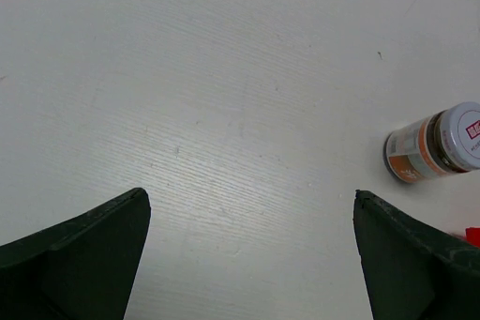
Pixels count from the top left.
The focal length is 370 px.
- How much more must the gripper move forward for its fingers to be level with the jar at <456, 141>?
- Around 0.128 m to go.
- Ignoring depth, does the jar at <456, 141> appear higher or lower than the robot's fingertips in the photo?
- In the photo, the jar at <456, 141> appears higher than the robot's fingertips.
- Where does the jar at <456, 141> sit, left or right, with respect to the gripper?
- Hmm, right.
